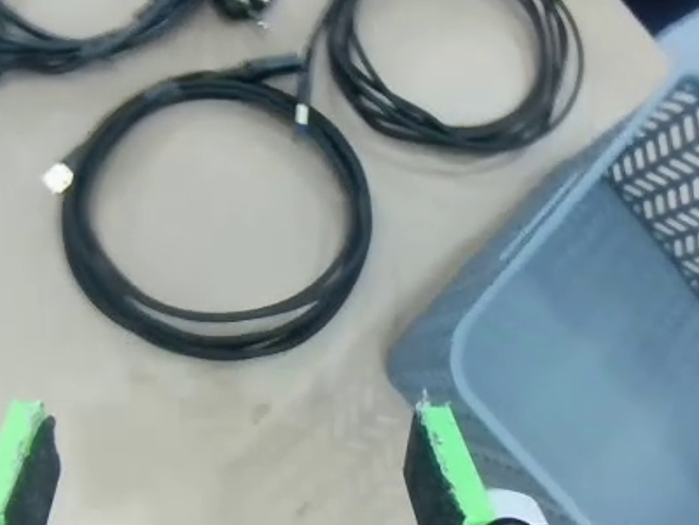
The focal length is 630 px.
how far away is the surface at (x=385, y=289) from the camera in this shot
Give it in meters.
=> Approximately 0.365 m.
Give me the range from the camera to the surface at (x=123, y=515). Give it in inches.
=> Approximately 12.3 in.
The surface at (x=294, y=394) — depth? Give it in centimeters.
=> Approximately 34.4 cm.
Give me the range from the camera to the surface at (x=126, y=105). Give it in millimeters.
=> Approximately 332 mm.
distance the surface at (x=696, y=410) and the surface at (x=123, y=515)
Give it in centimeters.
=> Approximately 38.2 cm.
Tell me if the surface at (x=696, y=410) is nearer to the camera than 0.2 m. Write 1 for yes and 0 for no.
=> 0
